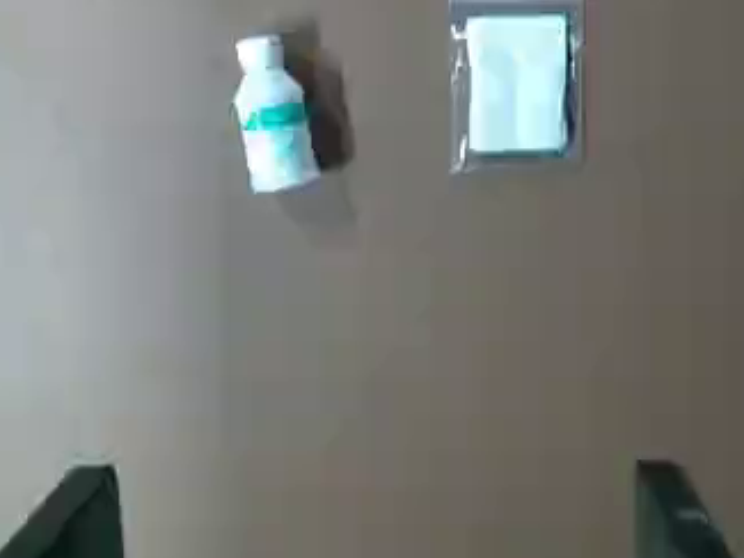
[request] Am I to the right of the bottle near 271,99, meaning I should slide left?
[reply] Yes.
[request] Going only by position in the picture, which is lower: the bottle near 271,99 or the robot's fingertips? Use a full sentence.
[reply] The robot's fingertips are lower in the picture.
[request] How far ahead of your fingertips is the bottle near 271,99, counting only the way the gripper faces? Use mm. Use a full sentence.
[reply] Along where the gripper points, the separation between its tips and the bottle near 271,99 is 420 millimeters.
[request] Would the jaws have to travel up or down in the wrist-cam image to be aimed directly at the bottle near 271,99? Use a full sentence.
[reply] For pointing at the bottle near 271,99, the required shift in the wrist image is up.
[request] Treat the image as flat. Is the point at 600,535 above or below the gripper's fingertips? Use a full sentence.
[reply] In the image, the point at 600,535 is below the gripper's fingertips.
